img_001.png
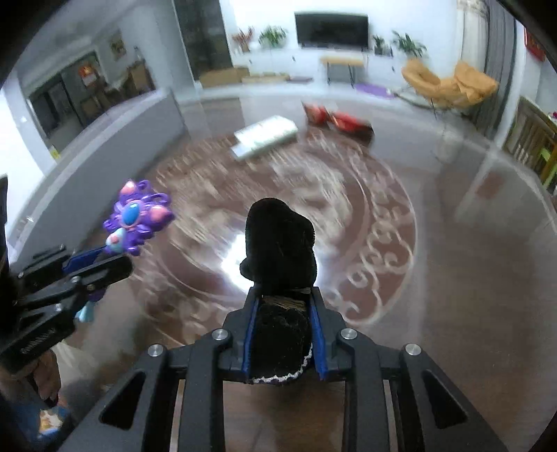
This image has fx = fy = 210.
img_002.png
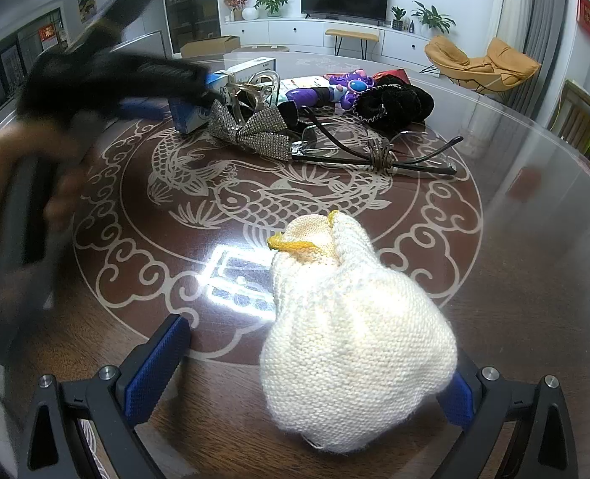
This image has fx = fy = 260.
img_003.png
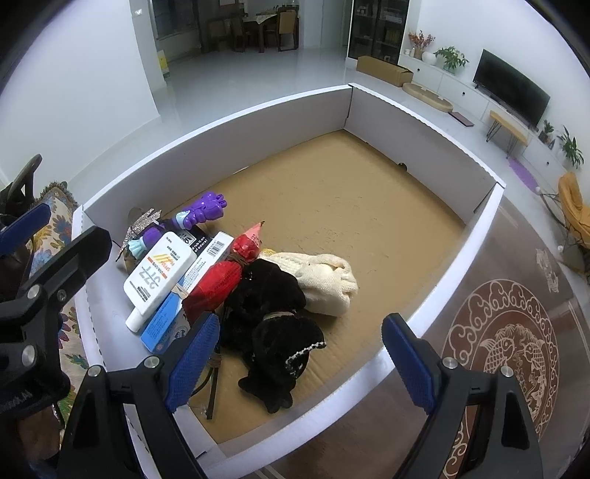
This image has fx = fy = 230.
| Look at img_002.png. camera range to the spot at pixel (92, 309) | 4.3 in |
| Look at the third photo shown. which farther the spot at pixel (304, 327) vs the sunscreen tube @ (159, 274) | The sunscreen tube @ (159, 274) |
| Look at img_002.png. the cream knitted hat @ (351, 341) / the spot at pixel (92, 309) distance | 5.5 in |
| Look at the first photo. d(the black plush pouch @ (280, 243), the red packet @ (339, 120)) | 10.8 in |
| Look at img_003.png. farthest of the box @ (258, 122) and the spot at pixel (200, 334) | The box @ (258, 122) |
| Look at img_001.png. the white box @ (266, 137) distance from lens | 10.7 in |
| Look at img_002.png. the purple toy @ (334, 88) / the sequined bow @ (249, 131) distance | 4.3 in |
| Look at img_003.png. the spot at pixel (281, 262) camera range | 8.0 in |
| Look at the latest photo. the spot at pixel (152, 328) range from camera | 6.4 in |
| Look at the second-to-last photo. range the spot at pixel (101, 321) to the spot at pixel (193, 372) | 2.5 in |
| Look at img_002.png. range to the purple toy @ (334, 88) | 8.5 in |
